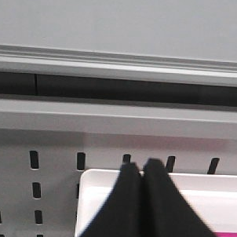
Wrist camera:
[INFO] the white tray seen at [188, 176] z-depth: 35 cm
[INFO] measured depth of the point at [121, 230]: 8 cm
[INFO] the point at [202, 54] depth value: 26 cm
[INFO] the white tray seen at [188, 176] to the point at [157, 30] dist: 16 cm
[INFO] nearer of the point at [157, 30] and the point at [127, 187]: The point at [127, 187]
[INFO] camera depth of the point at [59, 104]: 30 cm
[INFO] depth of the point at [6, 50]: 26 cm
